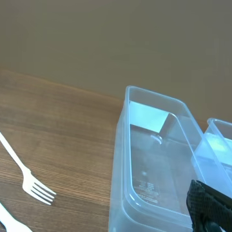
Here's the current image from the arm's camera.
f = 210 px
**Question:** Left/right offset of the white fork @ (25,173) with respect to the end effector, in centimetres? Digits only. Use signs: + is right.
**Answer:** -9.4

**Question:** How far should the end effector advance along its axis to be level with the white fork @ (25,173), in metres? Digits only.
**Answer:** 0.171

